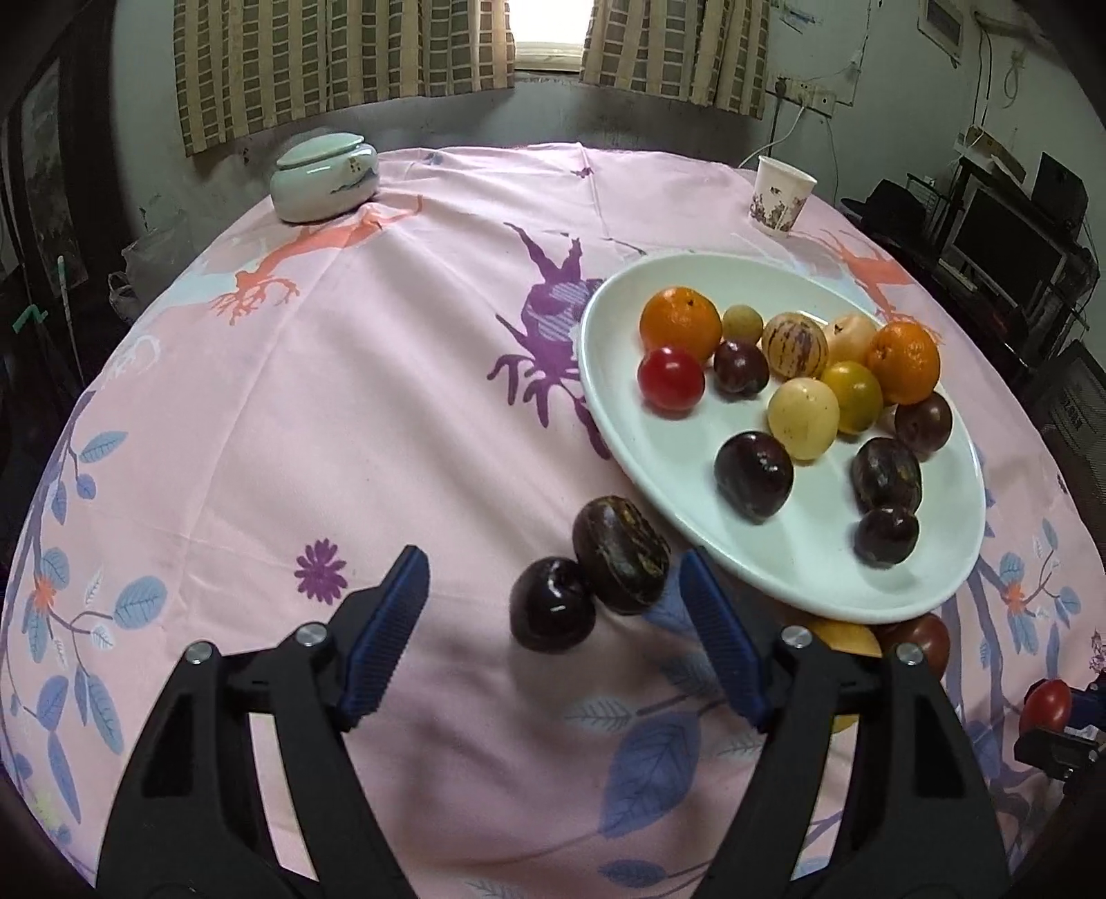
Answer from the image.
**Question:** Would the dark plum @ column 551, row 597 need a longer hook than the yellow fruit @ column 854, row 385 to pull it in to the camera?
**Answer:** no

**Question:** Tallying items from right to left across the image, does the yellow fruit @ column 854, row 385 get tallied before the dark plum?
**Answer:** yes

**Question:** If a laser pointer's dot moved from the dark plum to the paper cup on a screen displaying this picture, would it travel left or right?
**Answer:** right

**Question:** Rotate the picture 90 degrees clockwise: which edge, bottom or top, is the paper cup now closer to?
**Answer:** bottom

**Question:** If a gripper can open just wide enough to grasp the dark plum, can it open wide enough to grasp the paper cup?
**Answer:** no

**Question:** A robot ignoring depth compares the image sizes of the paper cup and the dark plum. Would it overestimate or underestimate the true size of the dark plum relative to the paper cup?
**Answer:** overestimate

